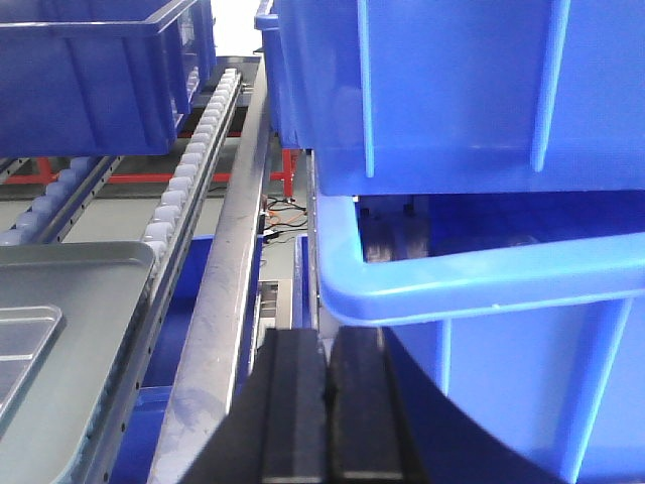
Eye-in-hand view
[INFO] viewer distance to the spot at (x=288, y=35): 208mm
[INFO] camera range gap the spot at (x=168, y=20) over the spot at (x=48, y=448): 344mm
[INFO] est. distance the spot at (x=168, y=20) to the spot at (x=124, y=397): 474mm
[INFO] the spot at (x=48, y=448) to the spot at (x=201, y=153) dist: 460mm
